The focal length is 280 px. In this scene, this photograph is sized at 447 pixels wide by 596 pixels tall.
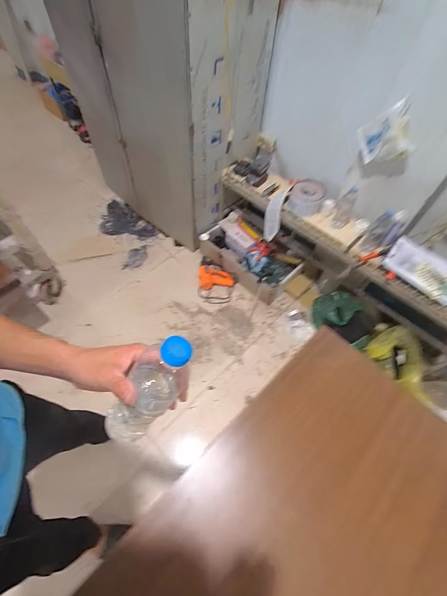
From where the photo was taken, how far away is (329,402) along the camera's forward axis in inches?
24.02

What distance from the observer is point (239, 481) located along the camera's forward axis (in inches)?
20.03

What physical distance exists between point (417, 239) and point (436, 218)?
117mm

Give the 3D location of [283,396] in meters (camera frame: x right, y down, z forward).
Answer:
(0.133, 0.217, 0.607)

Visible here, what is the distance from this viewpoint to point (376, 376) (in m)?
0.628

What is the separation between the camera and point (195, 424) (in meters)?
1.314

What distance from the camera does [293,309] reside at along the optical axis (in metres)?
1.653

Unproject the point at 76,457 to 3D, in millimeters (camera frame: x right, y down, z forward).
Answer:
(-631, 684, 1181)

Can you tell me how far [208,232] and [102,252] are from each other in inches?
27.67

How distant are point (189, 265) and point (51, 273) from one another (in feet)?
2.481

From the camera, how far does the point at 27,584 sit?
102.1 centimetres

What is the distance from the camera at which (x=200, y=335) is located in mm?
1562

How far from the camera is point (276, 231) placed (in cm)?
151.4

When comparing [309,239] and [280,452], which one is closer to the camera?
[280,452]

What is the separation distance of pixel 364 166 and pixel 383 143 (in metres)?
0.157

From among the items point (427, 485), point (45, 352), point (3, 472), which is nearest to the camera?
point (45, 352)

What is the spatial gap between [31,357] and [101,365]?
10.0 cm

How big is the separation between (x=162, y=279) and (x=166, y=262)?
0.124 meters

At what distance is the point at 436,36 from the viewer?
3.339ft

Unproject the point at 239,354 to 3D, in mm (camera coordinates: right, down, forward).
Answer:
(87, 309, 1499)

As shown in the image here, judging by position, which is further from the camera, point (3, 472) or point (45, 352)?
point (3, 472)

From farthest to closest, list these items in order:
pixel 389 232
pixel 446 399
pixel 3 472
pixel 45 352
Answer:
pixel 446 399 → pixel 389 232 → pixel 3 472 → pixel 45 352

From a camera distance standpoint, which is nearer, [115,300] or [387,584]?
[387,584]
